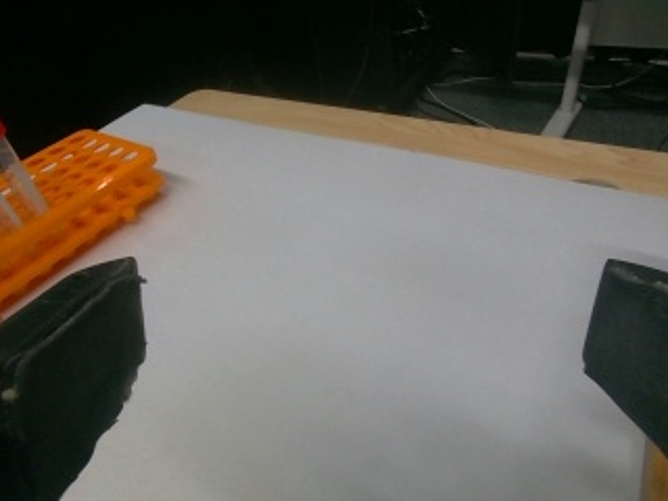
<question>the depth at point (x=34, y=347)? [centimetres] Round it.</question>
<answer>I'd say 6 cm.</answer>
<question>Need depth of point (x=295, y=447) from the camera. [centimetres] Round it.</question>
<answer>Its depth is about 23 cm.</answer>
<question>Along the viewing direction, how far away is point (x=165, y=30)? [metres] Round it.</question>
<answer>About 1.30 m from the camera.</answer>
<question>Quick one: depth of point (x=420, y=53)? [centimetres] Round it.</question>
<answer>It's 183 cm away.</answer>
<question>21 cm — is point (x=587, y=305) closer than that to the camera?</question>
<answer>no</answer>
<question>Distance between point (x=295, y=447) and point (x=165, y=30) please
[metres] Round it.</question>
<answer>About 1.38 m apart.</answer>
